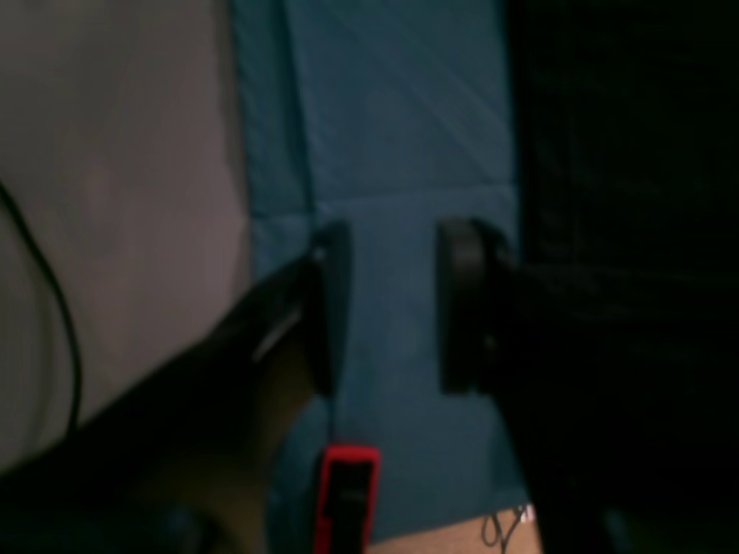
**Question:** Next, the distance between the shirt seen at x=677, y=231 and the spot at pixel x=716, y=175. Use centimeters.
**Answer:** 4.4 cm

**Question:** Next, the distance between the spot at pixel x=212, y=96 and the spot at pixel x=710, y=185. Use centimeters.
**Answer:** 28.3 cm

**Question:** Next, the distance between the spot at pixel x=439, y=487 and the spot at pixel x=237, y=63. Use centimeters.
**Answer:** 24.1 cm

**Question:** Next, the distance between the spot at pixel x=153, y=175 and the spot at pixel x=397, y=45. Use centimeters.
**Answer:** 14.0 cm

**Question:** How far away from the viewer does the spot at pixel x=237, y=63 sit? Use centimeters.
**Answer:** 21.4 cm

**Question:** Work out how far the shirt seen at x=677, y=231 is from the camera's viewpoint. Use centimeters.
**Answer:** 22.9 cm

